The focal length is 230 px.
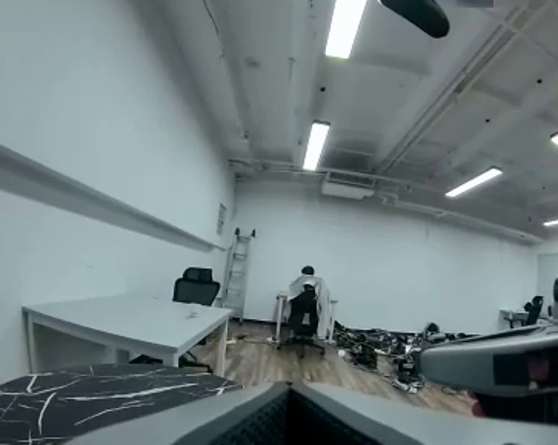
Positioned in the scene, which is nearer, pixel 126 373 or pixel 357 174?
pixel 126 373

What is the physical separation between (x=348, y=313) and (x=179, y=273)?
308.9 cm

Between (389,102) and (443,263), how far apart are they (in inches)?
135.82

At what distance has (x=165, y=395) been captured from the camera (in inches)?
18.57

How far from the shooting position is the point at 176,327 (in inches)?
40.26

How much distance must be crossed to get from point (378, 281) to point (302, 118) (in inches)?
125.73

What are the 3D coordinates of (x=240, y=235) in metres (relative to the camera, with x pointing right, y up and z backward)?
(-0.763, -0.247, -4.581)

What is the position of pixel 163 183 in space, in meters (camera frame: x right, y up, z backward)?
(-1.089, 0.402, -2.127)

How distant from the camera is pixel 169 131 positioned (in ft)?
6.993

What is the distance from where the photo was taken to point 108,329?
818 millimetres

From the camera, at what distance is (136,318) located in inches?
41.98

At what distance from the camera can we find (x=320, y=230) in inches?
178.90

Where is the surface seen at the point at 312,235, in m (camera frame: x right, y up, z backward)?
(0.663, -0.246, -4.525)

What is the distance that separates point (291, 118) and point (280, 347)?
318.2cm

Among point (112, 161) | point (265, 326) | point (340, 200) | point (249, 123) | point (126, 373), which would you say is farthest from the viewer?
point (340, 200)

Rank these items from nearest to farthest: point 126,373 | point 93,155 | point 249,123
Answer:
point 126,373
point 93,155
point 249,123

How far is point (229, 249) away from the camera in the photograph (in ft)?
14.814

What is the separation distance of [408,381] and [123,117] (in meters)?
3.680

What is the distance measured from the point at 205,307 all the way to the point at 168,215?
1.098m

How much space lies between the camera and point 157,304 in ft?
4.932

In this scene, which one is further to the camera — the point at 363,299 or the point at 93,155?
the point at 363,299

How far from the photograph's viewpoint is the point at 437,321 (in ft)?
12.527

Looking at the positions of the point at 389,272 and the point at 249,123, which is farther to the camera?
the point at 389,272
